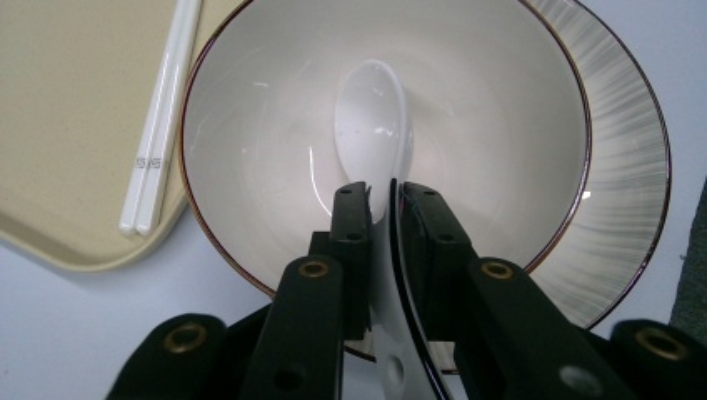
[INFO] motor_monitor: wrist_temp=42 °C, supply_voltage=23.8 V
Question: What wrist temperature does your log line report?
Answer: The log reports a wrist temperature of 42 °C.

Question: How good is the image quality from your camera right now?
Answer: The image is a little soft and dim, but the main objects are easy to make out.

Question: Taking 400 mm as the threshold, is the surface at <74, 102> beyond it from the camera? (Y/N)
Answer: N.

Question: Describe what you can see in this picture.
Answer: A black gripper holds a white spoon over a pale, brown-rimmed bowl on a plate, with a pair of white chopsticks on a beige tray at the left.

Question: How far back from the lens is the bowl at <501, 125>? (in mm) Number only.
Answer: 177

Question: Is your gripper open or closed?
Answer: Closed around a spoon

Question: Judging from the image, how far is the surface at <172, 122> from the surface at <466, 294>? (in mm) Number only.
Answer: 178

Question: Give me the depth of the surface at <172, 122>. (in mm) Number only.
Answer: 191

